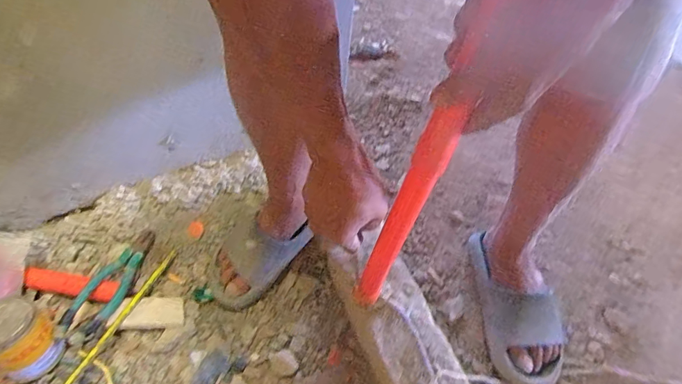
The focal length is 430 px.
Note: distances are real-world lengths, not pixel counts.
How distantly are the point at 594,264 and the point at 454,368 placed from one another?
383mm

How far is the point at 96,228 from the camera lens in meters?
0.780

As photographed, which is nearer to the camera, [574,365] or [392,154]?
[574,365]

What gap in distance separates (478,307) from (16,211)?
81.6 cm

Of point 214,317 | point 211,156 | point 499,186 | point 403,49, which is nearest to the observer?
point 214,317

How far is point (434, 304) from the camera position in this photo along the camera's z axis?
2.460ft

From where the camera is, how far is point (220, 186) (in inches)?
31.49

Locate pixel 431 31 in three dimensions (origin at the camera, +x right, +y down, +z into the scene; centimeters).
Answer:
(30.3, -53.8, 142.6)

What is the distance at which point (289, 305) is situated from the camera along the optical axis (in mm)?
734

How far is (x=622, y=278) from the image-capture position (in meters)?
0.804

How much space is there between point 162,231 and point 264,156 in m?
0.315

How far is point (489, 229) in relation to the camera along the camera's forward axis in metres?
0.834

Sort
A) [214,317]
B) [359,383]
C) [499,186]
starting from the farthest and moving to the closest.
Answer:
[499,186] > [214,317] > [359,383]

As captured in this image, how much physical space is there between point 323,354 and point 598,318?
0.476 m

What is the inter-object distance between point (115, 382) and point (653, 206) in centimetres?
108.1

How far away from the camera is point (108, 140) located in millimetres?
722

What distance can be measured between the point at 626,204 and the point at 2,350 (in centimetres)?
114.1

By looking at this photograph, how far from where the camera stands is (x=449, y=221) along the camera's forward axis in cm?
87.3

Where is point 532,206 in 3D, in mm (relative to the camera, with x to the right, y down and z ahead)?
(318, 23, 724)

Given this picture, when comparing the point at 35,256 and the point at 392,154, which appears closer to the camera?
the point at 35,256

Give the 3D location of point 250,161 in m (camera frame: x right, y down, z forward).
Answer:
(-0.174, -0.060, 0.819)

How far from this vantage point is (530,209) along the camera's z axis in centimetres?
72.3

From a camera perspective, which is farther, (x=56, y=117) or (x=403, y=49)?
(x=403, y=49)
